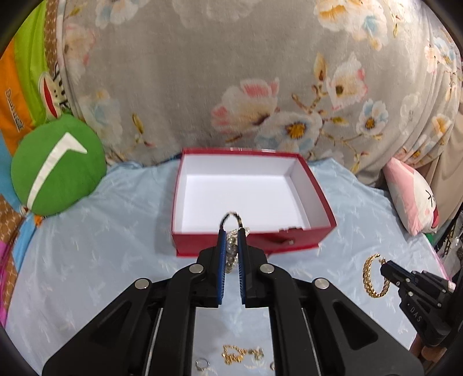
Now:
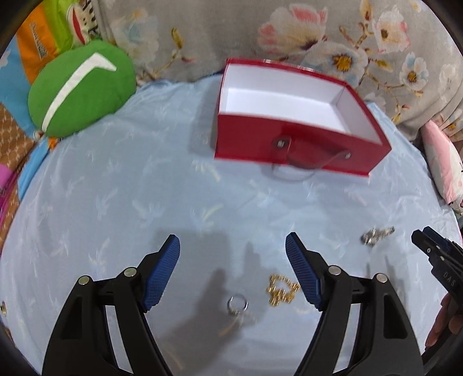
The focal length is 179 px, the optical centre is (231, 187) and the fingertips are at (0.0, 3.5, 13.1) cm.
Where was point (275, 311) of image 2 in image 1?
[231, 367]
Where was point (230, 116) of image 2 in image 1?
[185, 235]
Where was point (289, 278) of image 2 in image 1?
[237, 346]
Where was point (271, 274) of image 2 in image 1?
[224, 344]
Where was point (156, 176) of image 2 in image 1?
[133, 272]
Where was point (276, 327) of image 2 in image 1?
out of view
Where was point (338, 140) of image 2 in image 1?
[281, 234]
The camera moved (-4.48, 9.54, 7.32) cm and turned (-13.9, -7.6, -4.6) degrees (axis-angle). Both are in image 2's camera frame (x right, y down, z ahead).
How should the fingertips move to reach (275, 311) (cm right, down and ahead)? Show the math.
Same point in image 1: (231, 367)
Lens distortion: too large to triangulate
Depth by eye: about 15.8 cm
Right of the camera: about 4.9 cm
Down from the camera: about 13.6 cm
Offset = (right, down, depth) - fingertips = (4.9, 13.6, 15.8) - (0.0, 3.5, 13.1) = (4.9, 10.1, 2.7) cm
Would the fingertips close on that exact spot? no
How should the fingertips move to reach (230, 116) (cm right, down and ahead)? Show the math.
Same point in image 1: (185, 235)
Lens distortion: too large to triangulate
Depth by eye: about 22.2 cm
Right of the camera: about -0.2 cm
Down from the camera: about -9.4 cm
Offset = (right, down, depth) - fingertips = (-0.2, -9.4, 22.2) - (0.0, 3.5, 13.1) = (-0.2, -12.9, 9.1) cm
Would the fingertips close on that exact spot? no
